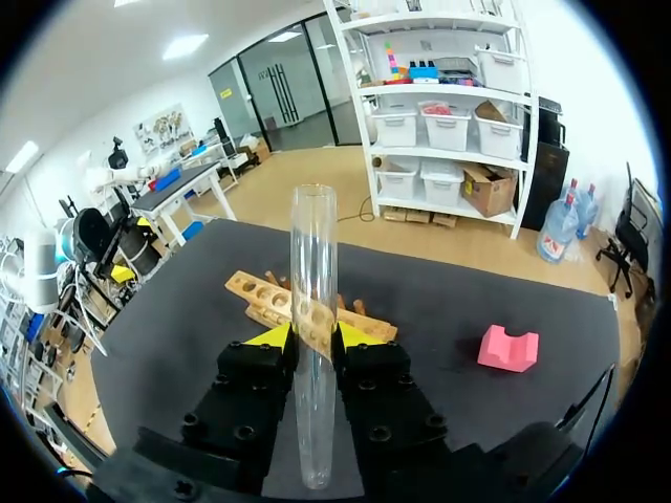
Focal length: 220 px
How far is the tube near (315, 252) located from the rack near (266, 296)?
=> 21.0 cm
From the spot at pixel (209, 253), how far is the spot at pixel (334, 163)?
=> 260.6 cm
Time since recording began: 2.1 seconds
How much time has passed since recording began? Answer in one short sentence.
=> 2.1 seconds have passed since recording began.
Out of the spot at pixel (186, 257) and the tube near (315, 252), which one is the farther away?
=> the spot at pixel (186, 257)
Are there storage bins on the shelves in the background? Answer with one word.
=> Yes
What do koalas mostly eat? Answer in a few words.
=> Eucalyptus leaves
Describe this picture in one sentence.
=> A black gripper holds a clear test tube above a dark table with a wooden rack and a pink block on it, in a room with white shelves and a light wood-coloured floor.
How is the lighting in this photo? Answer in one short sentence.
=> The room is brightly lit, with ceiling lights on.
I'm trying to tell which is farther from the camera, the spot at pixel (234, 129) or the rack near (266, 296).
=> the spot at pixel (234, 129)
